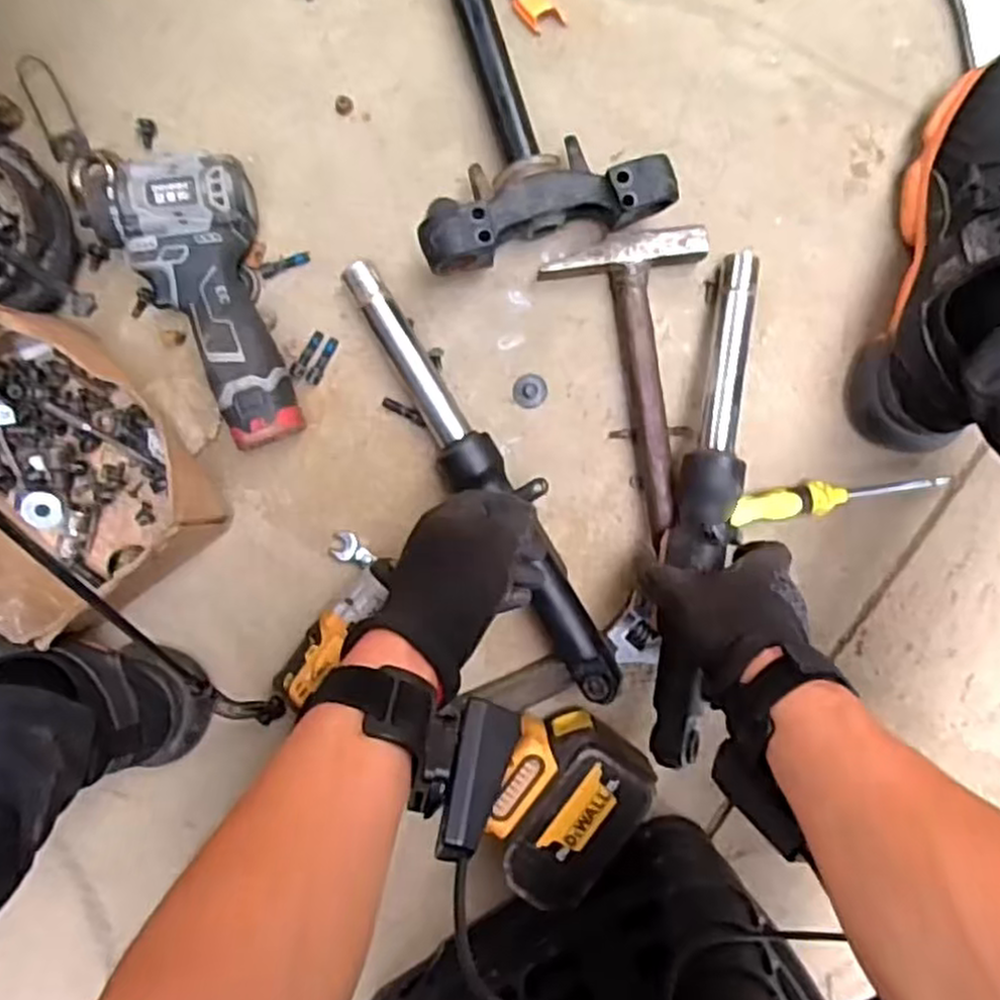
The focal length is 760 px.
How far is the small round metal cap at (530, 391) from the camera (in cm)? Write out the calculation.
Opposite edges: (512, 391), (548, 391)
Real size across the view ≈ 2.7 cm
Apparent size = 548 − 512 = 36 px
Depth = focal length × real size / apparent size = 760 × 2.7 / 36 = 57.0 cm
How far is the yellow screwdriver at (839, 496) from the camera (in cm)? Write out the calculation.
Opposite edges: (730, 515), (949, 477)
Real size across the view ≈ 16.7 cm
Apparent size = √((949 − 730)² + (515 − 477)²) = 222 px
Depth = focal length × real size / apparent size = 760 × 16.7 / 222 = 57.2 cm
